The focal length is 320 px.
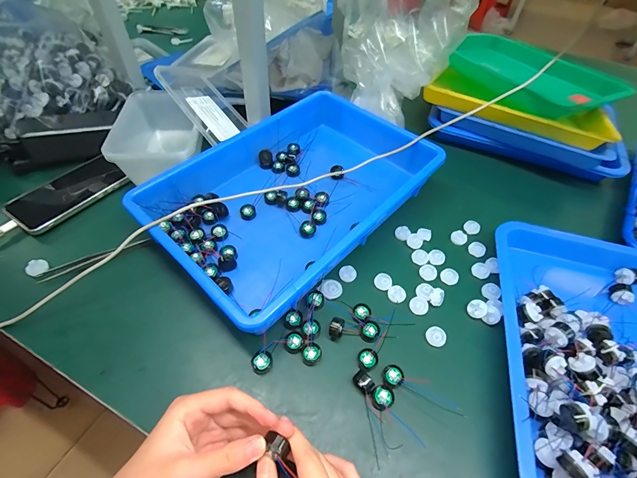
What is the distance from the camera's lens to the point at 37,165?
1.547 ft

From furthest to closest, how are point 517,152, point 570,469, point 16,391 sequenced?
point 16,391
point 517,152
point 570,469

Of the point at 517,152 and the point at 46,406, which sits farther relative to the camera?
the point at 46,406

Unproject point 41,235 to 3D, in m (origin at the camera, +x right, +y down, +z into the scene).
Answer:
(-0.356, -0.004, 0.413)

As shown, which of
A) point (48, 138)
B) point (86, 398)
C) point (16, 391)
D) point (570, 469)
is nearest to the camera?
point (570, 469)

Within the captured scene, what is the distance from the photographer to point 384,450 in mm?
288

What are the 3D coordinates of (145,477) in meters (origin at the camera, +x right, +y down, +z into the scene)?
(-0.112, 0.154, 0.209)

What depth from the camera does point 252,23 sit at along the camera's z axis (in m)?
0.45

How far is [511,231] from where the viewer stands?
43.0 centimetres

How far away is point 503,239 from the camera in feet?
1.40

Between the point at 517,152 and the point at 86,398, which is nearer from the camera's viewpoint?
the point at 517,152

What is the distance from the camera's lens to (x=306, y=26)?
51.3 cm

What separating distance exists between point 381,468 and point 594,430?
185 mm

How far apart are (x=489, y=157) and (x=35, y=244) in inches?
28.92

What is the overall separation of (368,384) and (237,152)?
0.36 meters

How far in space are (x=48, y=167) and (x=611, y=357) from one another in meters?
0.74

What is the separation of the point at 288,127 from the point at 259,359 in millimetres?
361

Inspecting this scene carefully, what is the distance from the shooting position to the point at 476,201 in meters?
0.51

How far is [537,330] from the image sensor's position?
349 millimetres

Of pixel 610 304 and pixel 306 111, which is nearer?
pixel 610 304

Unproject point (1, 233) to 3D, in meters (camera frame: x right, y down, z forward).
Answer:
(-0.397, -0.007, 0.404)

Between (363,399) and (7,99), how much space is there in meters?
0.62

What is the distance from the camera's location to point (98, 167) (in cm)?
51.8
